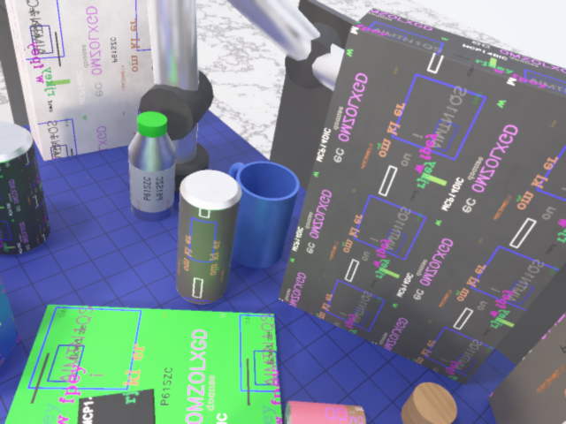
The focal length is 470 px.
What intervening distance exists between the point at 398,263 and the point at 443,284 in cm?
4.1

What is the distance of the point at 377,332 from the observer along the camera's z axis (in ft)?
1.525

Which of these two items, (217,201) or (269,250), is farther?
(269,250)

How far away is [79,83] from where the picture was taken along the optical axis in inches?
22.10

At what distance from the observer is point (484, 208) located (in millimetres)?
347

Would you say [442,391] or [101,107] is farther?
[101,107]

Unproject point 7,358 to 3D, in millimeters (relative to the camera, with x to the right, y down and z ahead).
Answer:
(-233, 124, 399)

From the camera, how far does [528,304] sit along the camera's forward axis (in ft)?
1.237

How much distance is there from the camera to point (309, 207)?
1.348 feet

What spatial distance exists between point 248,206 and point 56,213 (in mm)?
230

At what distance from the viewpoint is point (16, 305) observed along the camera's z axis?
438mm

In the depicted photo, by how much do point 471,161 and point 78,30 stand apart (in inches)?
17.33

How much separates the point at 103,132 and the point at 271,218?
288mm

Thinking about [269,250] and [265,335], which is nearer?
[265,335]

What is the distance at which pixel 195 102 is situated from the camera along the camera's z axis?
1.745 feet

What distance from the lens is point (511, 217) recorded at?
342 mm

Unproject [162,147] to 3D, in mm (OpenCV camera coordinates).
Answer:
(-127, -68, 497)

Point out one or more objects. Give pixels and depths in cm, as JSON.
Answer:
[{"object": "cylinder", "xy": [429, 405], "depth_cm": 40.0}, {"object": "mug", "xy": [263, 213], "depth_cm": 47.2}, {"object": "box", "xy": [432, 194], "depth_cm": 35.7}, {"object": "bottle", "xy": [152, 169], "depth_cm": 50.2}]
